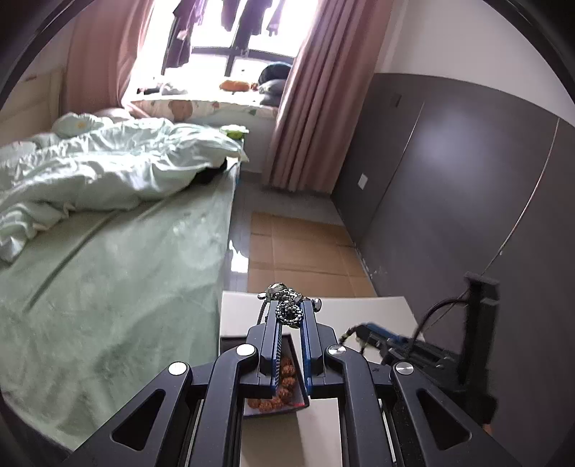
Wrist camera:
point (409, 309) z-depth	47 centimeters
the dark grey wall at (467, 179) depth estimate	60 centimeters
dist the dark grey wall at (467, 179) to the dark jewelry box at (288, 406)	90 centimeters
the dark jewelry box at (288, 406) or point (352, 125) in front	the dark jewelry box at (288, 406)
